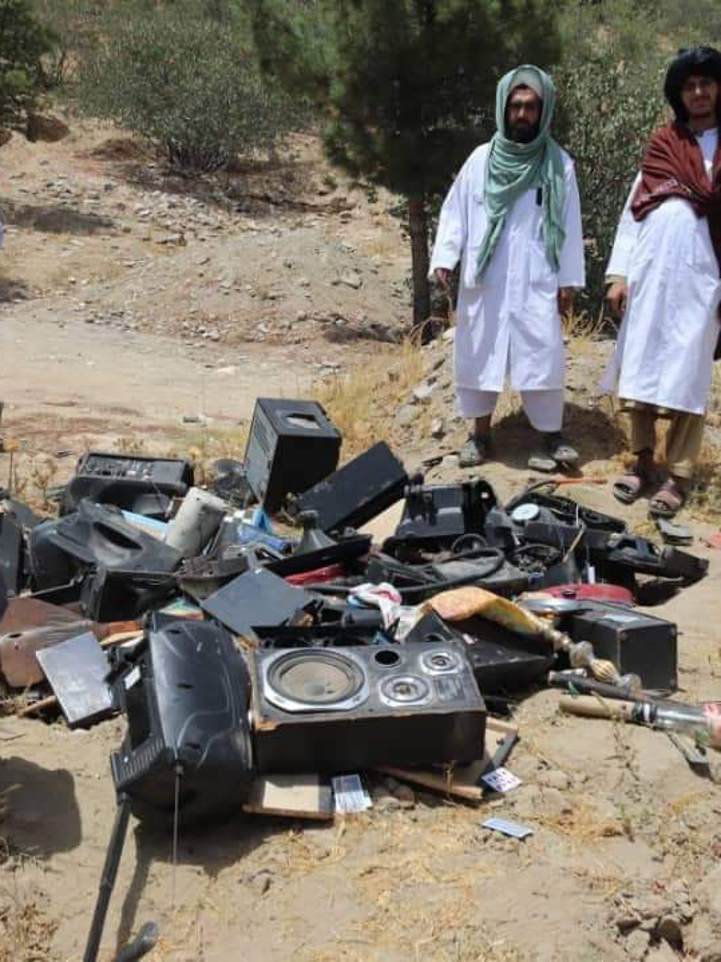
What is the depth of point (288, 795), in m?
2.90
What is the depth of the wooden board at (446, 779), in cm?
302.0
